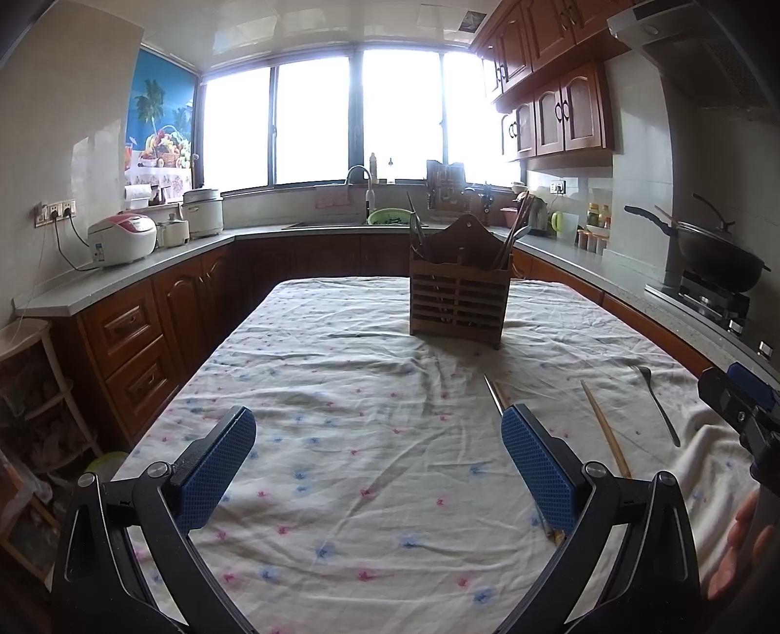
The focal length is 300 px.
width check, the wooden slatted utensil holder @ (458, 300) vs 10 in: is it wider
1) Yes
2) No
2
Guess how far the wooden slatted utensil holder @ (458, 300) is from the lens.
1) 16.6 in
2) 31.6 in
1
